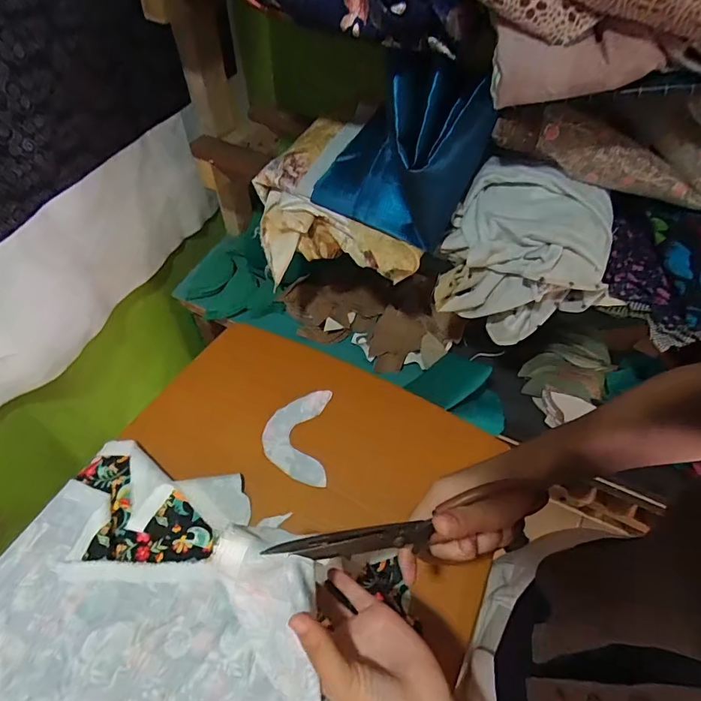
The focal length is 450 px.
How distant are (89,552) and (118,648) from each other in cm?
10.4

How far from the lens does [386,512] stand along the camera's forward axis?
1.778 feet

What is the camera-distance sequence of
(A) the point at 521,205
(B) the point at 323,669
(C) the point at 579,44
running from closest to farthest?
(B) the point at 323,669, (C) the point at 579,44, (A) the point at 521,205

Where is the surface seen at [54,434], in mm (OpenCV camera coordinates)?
(-542, 153, 823)

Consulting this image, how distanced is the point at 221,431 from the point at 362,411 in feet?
0.824

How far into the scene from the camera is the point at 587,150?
1.622 ft

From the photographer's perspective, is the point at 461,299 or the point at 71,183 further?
the point at 71,183

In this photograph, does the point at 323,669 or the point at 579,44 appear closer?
the point at 323,669

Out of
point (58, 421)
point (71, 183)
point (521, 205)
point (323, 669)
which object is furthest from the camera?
point (58, 421)

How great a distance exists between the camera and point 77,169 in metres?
0.656

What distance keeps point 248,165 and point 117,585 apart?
624 millimetres

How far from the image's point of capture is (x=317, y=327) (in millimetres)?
815

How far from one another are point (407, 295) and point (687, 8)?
0.550 meters

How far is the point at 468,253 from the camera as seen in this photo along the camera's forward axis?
55.3cm

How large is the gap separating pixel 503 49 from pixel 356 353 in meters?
0.504

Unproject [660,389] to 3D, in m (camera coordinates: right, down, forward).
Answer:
(0.251, 0.031, 0.364)

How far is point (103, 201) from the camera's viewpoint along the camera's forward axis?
715 mm

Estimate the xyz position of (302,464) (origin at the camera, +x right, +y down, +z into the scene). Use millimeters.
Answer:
(-61, 146, 572)

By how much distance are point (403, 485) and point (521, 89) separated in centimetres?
43.9

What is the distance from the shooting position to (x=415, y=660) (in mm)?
300

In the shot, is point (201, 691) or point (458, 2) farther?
point (201, 691)

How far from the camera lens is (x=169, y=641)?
0.458m

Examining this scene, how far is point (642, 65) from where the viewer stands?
1.235 ft
